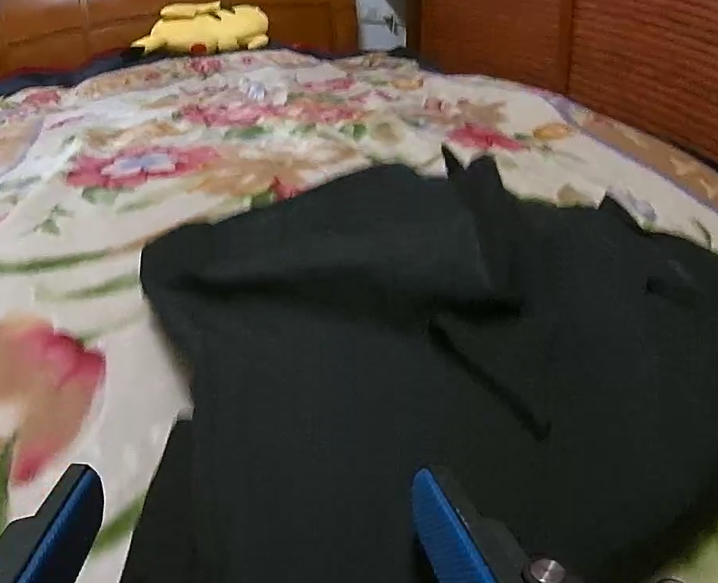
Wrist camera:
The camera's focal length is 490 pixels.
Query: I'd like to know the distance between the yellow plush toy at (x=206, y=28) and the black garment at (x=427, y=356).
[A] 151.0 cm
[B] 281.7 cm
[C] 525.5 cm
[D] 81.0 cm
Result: A
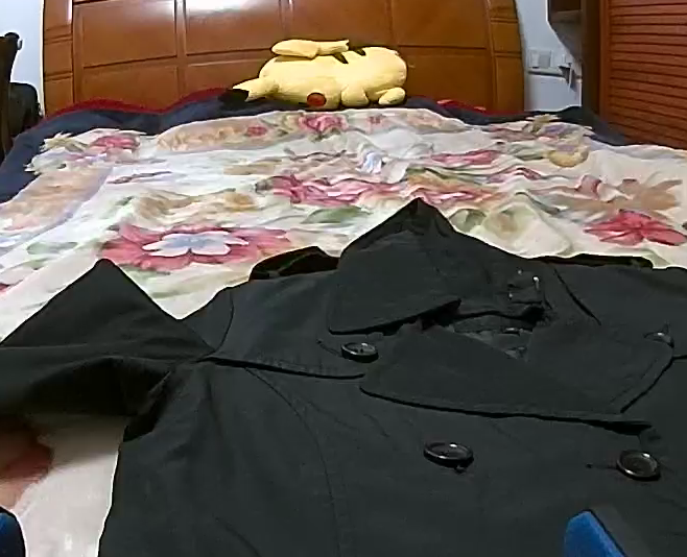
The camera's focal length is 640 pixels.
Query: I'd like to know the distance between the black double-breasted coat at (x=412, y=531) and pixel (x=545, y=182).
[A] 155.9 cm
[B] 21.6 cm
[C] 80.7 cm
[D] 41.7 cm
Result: C
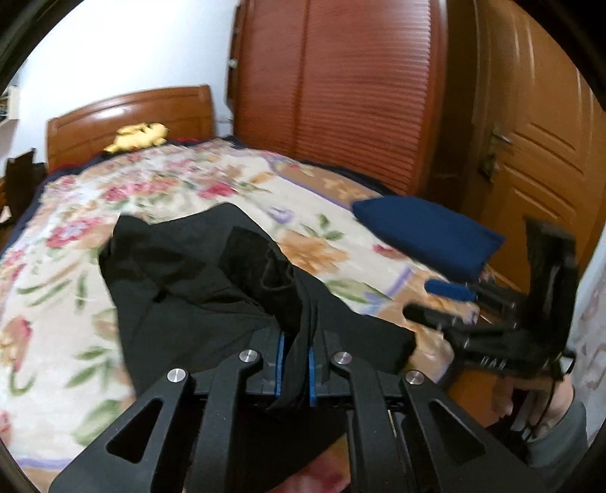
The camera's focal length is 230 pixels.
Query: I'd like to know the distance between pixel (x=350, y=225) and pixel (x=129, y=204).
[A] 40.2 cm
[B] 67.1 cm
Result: B
